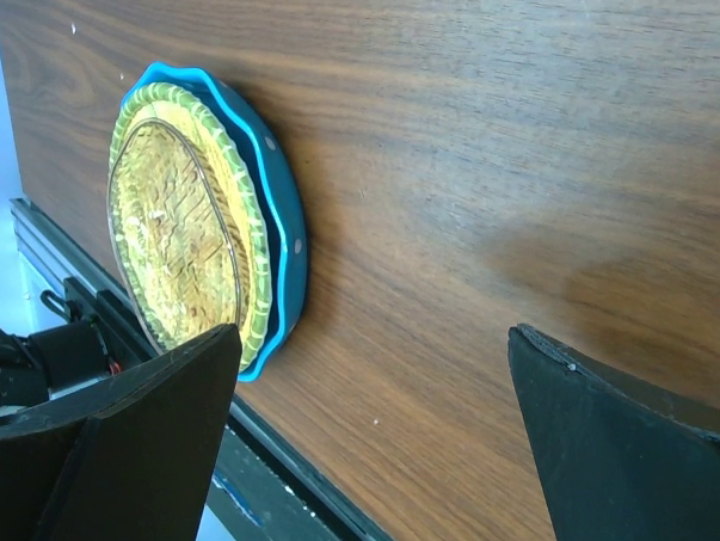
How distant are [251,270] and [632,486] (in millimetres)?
196

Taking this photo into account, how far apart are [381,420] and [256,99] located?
18.6 cm

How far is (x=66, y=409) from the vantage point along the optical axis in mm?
81

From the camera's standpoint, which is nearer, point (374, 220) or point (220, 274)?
point (374, 220)

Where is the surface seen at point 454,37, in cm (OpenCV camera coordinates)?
(3.5, -8.6, 17.2)

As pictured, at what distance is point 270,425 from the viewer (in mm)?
331

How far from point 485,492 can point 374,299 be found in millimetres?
104

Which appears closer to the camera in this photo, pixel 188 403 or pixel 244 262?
pixel 188 403

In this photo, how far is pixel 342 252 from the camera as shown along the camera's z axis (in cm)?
23.9

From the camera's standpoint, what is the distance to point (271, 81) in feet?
0.805

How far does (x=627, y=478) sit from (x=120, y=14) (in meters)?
0.402

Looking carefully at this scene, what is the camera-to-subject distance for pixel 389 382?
23.9 cm

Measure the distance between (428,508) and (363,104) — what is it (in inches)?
8.03

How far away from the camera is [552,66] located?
0.497 feet

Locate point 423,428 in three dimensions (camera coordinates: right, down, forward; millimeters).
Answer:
(31, 78, 231)

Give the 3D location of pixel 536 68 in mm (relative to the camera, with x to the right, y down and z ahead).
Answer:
(59, -68, 155)

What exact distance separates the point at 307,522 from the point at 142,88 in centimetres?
29.5

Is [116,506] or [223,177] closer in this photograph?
[116,506]

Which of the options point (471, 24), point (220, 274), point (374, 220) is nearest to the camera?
point (471, 24)

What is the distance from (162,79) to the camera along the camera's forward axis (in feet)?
0.880

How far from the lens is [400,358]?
0.753 feet

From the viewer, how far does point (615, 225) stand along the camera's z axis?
0.149 meters

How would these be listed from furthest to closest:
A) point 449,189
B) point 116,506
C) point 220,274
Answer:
point 220,274 > point 449,189 > point 116,506
